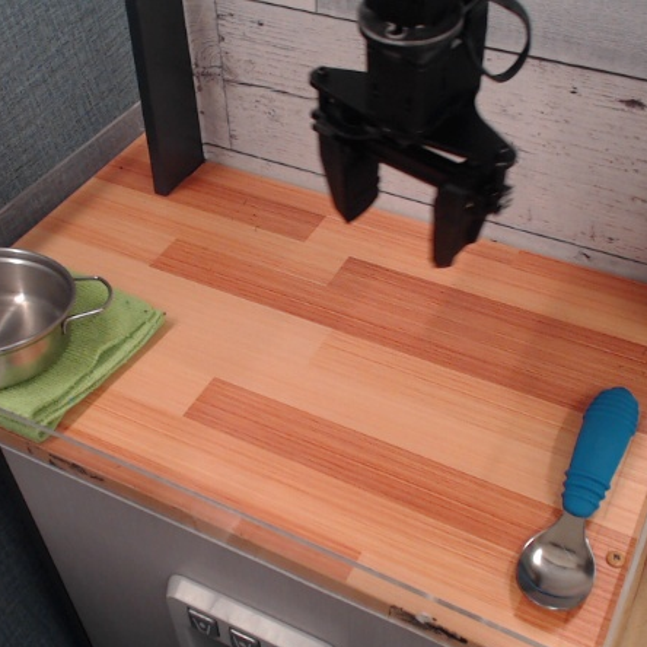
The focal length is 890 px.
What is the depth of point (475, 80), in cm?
37.5
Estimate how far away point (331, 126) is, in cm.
39.1
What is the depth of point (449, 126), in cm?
36.4
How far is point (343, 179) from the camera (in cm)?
40.9
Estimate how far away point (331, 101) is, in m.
0.399
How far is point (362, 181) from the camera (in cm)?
42.3
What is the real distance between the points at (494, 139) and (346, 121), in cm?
7.1
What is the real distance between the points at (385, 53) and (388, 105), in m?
0.024
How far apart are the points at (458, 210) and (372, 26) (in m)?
0.082
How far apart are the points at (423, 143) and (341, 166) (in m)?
0.052
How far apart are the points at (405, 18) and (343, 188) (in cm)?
10.1
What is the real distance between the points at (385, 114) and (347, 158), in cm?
4.2
